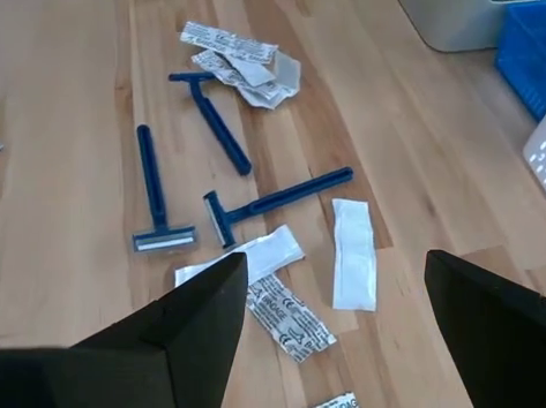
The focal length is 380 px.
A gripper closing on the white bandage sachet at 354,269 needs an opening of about 27 mm.
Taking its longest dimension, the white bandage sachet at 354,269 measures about 81 mm.
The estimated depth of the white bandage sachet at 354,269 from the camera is 253 mm.
